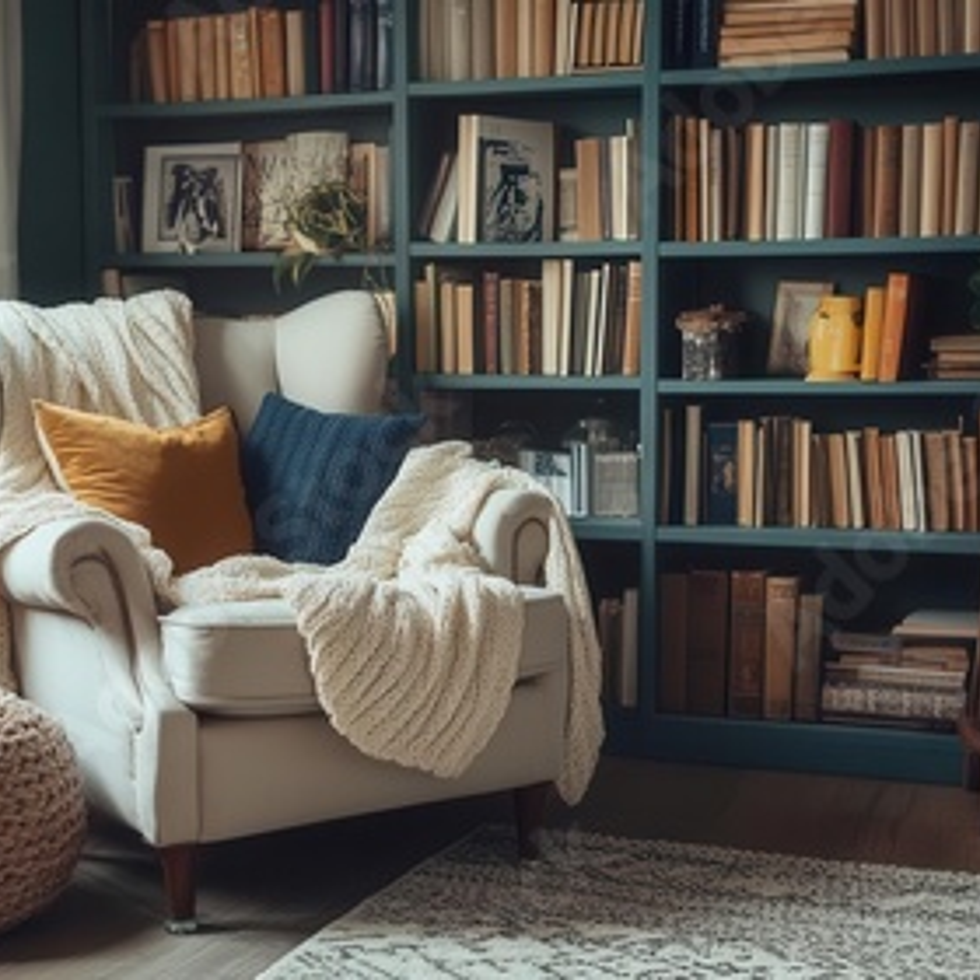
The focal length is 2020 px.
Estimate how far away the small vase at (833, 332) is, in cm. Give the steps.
Endpoints: (834, 294), (831, 381)
Physical span ~ 17.8 cm
Span in the image = sqrt((834 - 831)**2 + (381 - 294)**2) = 87 px
Depth = focal length * physical span / span in the image = 2020 * 17.8 / 87 = 413.3 cm
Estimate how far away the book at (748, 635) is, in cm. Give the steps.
Endpoints: (750, 570), (745, 718)
Physical span ~ 30.9 cm
Span in the image = sqrt((750 - 745)**2 + (718 - 570)**2) = 148 px
Depth = focal length * physical span / span in the image = 2020 * 30.9 / 148 = 421.7 cm
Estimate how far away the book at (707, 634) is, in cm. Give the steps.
Endpoints: (710, 570), (705, 715)
Physical span ~ 30.7 cm
Span in the image = sqrt((710 - 705)**2 + (715 - 570)**2) = 145 px
Depth = focal length * physical span / span in the image = 2020 * 30.7 / 145 = 427.7 cm
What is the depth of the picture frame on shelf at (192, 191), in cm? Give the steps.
Endpoints: (191, 144), (191, 253)
Physical span ~ 25.4 cm
Span in the image = 253 - 144 = 109 px
Depth = focal length * physical span / span in the image = 2020 * 25.4 / 109 = 470.7 cm
